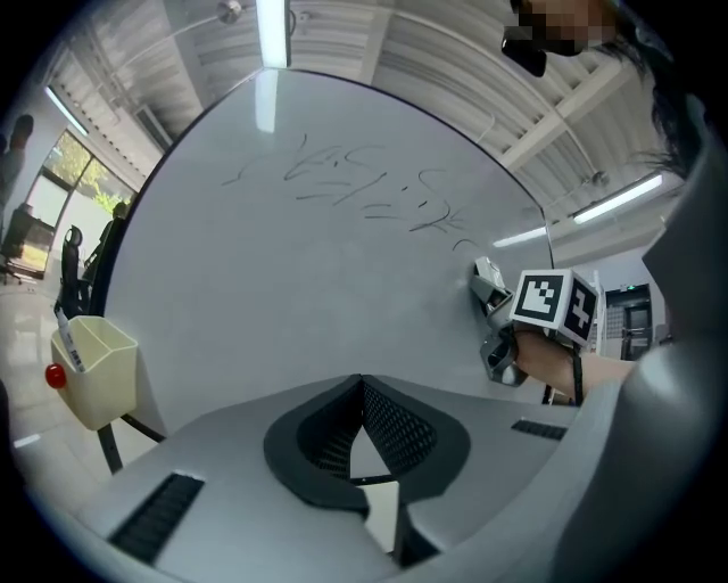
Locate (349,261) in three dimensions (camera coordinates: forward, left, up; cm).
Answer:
(23.4, 1.6, 3.7)

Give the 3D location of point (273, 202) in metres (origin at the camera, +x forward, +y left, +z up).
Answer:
(0.214, 0.125, 0.123)

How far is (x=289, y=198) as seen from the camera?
221 mm

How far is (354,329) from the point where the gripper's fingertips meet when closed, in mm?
114

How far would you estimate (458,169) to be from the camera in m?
0.354

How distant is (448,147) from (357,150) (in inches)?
11.57

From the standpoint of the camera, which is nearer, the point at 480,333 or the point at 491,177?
the point at 480,333

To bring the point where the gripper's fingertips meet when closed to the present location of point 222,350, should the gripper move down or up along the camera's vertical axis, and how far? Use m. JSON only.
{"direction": "down", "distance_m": 0.023}

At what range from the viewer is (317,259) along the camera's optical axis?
222 millimetres

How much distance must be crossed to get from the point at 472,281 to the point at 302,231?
30.8 cm

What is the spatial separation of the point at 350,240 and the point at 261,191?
0.153m

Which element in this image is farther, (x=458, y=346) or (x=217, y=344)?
(x=458, y=346)

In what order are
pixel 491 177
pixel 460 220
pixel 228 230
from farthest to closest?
pixel 491 177, pixel 460 220, pixel 228 230

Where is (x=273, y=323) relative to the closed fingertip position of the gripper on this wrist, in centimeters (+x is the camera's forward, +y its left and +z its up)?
(8.5, 11.6, 1.0)

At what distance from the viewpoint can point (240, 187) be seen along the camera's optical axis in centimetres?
20.2

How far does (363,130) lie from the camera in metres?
0.283

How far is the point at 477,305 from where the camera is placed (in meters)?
0.296

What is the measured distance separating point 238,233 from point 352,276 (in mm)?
166

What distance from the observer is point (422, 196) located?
0.294 metres

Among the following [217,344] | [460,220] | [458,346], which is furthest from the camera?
[460,220]

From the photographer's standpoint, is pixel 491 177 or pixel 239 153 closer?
pixel 239 153

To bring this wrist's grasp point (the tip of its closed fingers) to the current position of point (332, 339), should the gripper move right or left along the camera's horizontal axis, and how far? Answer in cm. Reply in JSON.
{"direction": "left", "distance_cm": 4.5}

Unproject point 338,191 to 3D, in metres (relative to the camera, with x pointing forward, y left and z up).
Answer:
(0.245, 0.036, 0.150)

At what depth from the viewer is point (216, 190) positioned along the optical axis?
19.0cm

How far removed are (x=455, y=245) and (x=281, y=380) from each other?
360 mm

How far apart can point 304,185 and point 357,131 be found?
0.187 metres

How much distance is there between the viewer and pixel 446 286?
278 millimetres
